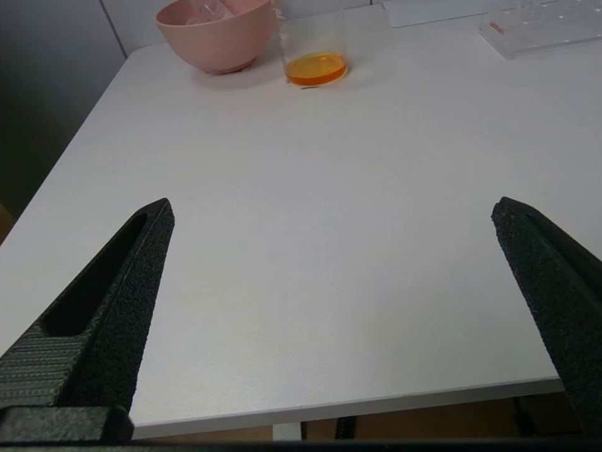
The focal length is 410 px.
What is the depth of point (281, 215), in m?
0.314
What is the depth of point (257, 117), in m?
0.418
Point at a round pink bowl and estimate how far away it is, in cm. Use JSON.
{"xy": [220, 46], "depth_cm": 46.4}
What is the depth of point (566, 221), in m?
0.265
